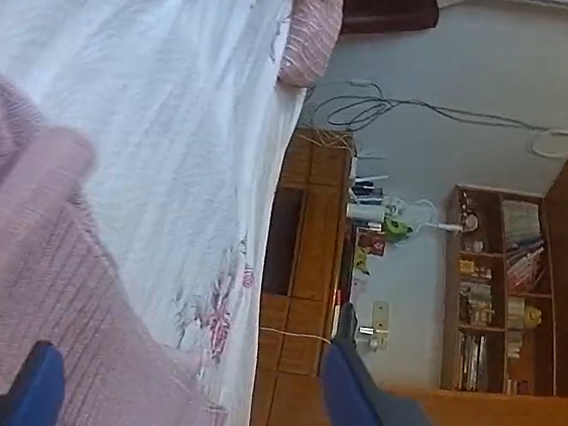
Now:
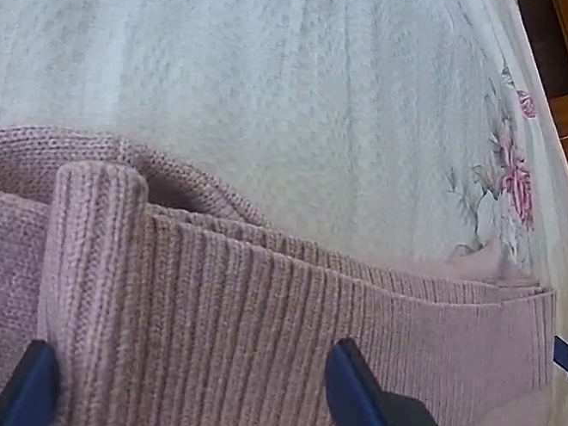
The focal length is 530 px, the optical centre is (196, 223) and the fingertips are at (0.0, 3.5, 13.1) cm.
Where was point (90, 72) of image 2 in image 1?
[31, 77]
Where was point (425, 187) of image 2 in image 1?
[162, 287]
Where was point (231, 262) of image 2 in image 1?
[78, 246]
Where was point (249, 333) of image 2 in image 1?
[67, 299]
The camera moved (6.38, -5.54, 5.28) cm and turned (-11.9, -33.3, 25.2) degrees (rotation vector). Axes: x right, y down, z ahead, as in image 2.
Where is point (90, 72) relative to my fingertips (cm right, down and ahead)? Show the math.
In image 1: (31, 77)
Lens distortion: large, but it has little effect on this depth
Corrected for the turn = (31, 77) rotated by (11.9, 33.3, -25.2) degrees = (264, -20)
Shift in x = 264 − 90 = 174 px
Pixels from centre = 264 − 196 = 68 px
Depth = (focal length × move right − pixels from centre × move ahead) / shift = (530 × 6.38 − 68 × 5.28) / 174 = (3381.4 − 359.04) / 174 = 3022.36 / 174 = 17.4 cm
Right of the camera ≈ -3.6 cm
Down from the camera ≈ -5.2 cm
From the fingertips = (right, down, depth) − fingertips = (-3.6, -5.2, 17.4) − (0.0, 3.5, 13.1) = (-3.6, -8.7, 4.3) cm
Between the fingers? no
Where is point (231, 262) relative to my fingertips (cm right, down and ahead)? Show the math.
In image 1: (78, 246)
Lens distortion: small
Corrected for the turn = (78, 246) rotated by (11.9, 33.3, -25.2) degrees = (384, 114)
Shift in x = 384 − 231 = 153 px
Pixels from centre = 384 − 196 = 188 px
Depth = (focal length × move right − pixels from centre × move ahead) / shift = (530 × 6.38 − 188 × 5.28) / 153 = (3381.4 − 992.64) / 153 = 2388.76 / 153 = 15.6 cm
Right of the camera = (x − centre x) × depth / focal length = (231 − 196) × 15.6 / 530 = 1.0 cm
Down from the camera = (y − centre y) × depth / focal length = (262 − 223) × 15.6 / 530 = 1.1 cm
From the fingertips = (right, down, depth) − fingertips = (1.0, 1.1, 15.6) − (0.0, 3.5, 13.1) = (1.0, -2.4, 2.5) cm
Between the fingers? no
